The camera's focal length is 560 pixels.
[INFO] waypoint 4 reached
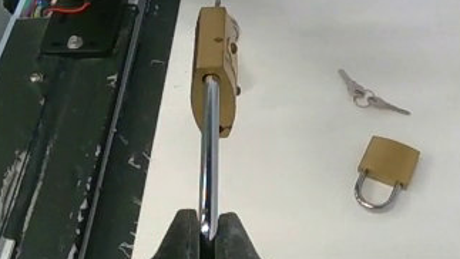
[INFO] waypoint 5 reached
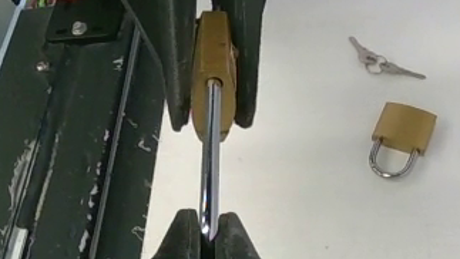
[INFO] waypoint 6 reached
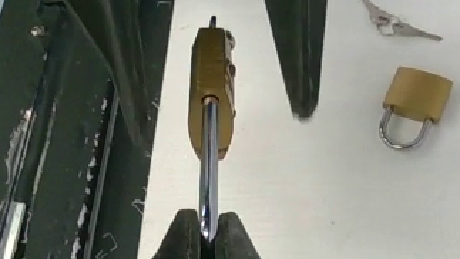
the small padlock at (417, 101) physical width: 3.8 cm
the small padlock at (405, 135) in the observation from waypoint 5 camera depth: 38.5 cm
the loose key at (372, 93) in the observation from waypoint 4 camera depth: 45.6 cm
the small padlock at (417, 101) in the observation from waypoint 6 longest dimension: 5.5 cm
